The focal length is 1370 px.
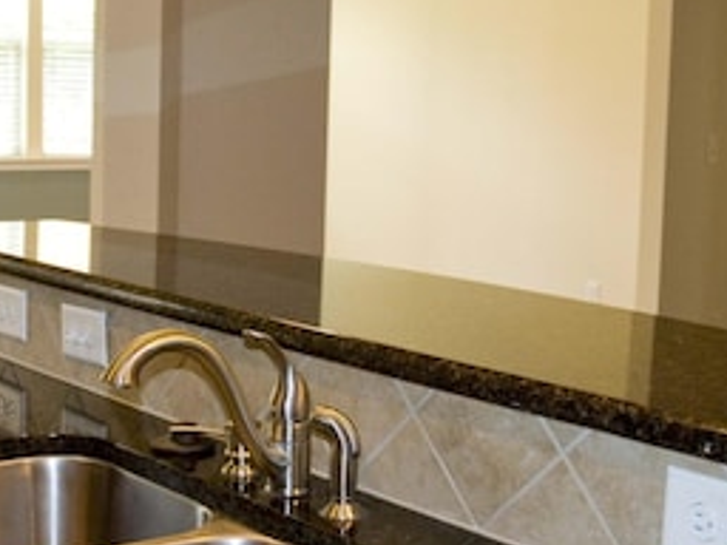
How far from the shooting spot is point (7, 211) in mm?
7891

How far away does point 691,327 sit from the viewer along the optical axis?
1.84 meters

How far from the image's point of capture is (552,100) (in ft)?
22.5

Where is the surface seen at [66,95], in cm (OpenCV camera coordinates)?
(-179, -107, 815)

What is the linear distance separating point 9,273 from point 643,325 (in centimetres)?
111

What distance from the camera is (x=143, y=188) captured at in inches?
155

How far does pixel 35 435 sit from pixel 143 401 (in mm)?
186

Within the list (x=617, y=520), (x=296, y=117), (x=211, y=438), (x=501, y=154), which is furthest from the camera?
(x=501, y=154)

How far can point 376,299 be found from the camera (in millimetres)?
1957

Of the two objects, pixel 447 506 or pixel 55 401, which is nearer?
pixel 447 506

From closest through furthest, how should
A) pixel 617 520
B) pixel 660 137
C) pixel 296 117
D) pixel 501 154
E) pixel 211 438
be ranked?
1. pixel 617 520
2. pixel 211 438
3. pixel 296 117
4. pixel 660 137
5. pixel 501 154

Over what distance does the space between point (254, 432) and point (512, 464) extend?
363mm

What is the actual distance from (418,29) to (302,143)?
139 inches

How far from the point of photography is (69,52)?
26.8ft

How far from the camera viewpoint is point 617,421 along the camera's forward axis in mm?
1334

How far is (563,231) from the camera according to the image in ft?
22.3

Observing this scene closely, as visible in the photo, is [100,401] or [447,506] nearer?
[447,506]

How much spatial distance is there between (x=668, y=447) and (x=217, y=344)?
0.74 m

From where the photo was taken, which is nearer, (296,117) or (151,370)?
(151,370)

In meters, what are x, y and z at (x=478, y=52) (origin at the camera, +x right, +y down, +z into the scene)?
(0.61, -1.17, 7.34)

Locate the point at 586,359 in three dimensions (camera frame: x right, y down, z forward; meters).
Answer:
(0.25, 0.10, 1.55)

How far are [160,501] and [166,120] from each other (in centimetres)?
229

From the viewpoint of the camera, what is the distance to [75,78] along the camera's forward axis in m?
8.18
